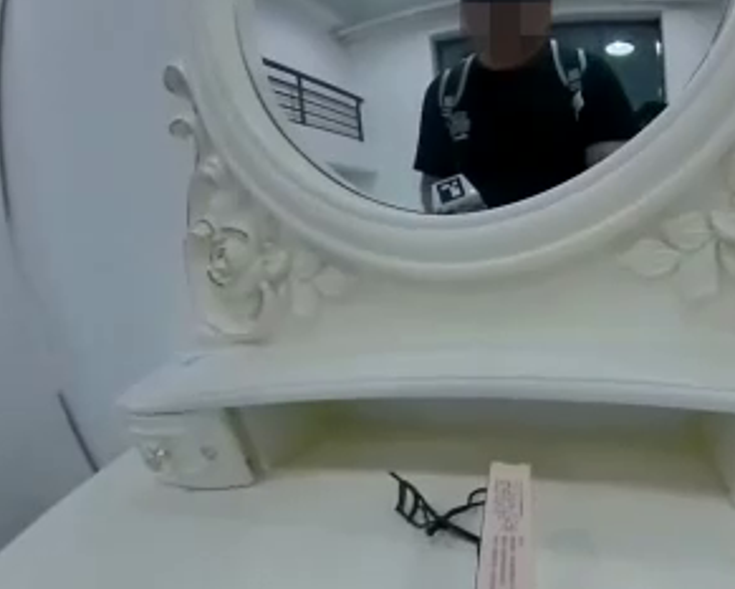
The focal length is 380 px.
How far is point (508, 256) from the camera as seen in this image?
0.952ft

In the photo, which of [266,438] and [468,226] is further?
[266,438]

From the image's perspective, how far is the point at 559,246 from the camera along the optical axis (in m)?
0.269

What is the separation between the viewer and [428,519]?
0.209 metres

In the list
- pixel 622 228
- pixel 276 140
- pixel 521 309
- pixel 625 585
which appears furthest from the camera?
pixel 276 140

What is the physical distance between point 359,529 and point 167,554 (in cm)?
16.2

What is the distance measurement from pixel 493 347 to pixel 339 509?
0.554ft

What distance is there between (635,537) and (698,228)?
228mm

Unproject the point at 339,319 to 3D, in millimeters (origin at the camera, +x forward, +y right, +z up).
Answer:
(390, -27, -24)

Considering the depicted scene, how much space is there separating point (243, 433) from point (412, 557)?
0.646 feet

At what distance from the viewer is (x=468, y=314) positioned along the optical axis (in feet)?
1.051

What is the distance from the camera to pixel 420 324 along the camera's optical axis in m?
0.345

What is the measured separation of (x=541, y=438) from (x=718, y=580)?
182 millimetres

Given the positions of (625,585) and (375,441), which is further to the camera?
(375,441)

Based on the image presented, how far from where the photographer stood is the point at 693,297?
0.740ft

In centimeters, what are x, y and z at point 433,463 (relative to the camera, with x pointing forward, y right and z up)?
(28.6, 4.7, -13.4)

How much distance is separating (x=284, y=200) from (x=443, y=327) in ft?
0.615

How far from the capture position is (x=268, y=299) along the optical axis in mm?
428

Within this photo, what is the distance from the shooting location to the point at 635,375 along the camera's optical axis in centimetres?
16.8

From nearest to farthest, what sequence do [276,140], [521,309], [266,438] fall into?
[521,309] < [266,438] < [276,140]

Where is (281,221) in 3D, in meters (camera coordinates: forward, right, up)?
(0.396, -0.081, 0.069)

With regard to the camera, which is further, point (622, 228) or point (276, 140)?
point (276, 140)

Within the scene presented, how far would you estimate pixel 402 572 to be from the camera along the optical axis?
0.587 ft
